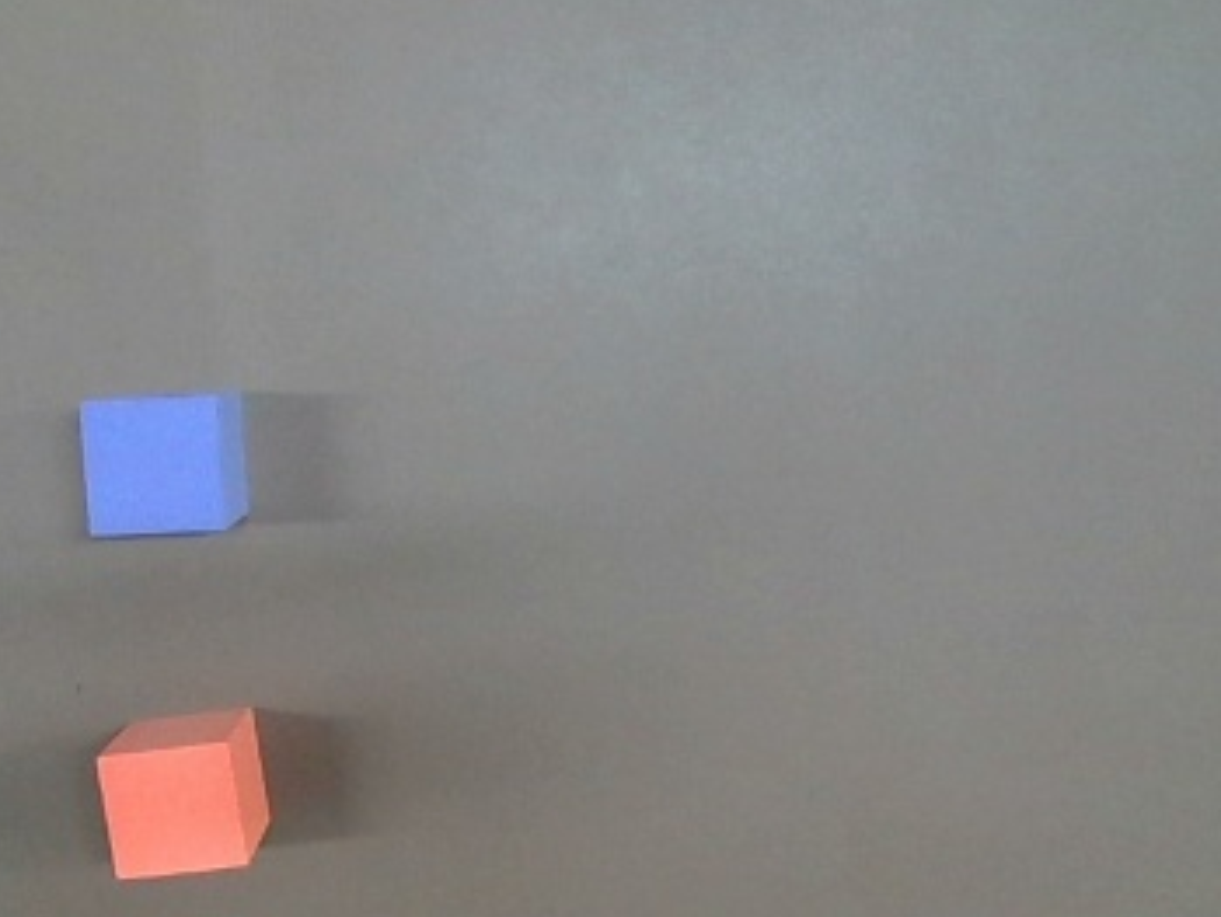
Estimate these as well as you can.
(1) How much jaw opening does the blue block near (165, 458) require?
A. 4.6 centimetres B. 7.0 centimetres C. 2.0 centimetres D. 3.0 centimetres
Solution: B
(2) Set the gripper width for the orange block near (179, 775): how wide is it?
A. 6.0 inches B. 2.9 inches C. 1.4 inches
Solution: B
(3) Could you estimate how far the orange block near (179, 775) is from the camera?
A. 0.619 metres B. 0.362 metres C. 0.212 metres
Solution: A
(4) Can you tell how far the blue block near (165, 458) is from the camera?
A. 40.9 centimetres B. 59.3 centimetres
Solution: B
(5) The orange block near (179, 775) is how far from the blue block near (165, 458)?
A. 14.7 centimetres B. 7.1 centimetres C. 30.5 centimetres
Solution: A
